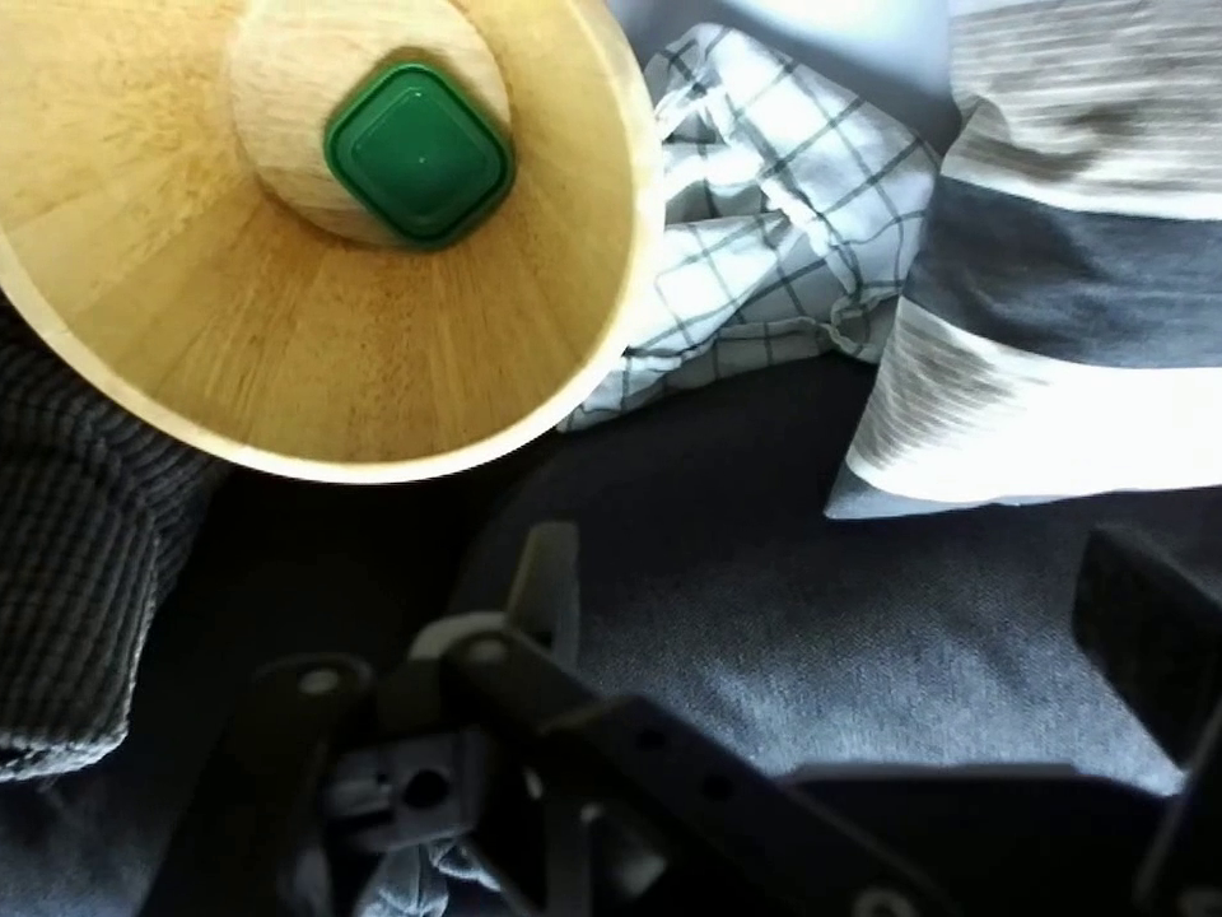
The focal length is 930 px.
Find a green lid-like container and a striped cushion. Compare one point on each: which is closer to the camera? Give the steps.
Green lid-like container: at (419, 154), depth ≈ 54.4 cm
Striped cushion: at (1178, 313), depth ≈ 39.3 cm
Compare the depths: 39.3 < 54.4
Closer: striped cushion
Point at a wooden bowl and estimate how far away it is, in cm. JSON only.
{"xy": [334, 358], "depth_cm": 53.6}
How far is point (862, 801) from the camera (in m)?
0.092
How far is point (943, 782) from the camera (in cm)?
9.6
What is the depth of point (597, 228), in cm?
47.0
